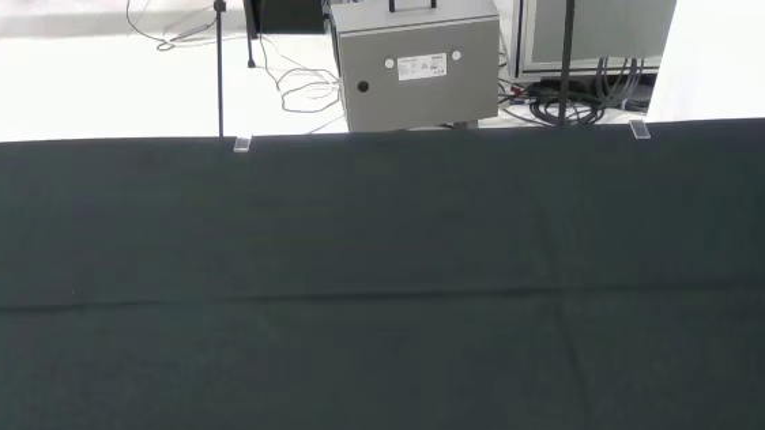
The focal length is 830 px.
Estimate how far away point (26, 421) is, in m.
0.683
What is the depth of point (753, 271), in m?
0.830
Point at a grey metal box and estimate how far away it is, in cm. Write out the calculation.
Location: (417, 64)
Edge pixels: (339, 66), (497, 59)
Span in pixels = √((497 - 339)² + (66 - 59)²) = 158 px
Actual span ≈ 39.3 cm
Distance = focal length · actual span / span in pixels = 830 · 39.3 / 158 = 206.4 cm
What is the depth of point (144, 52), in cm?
280.5
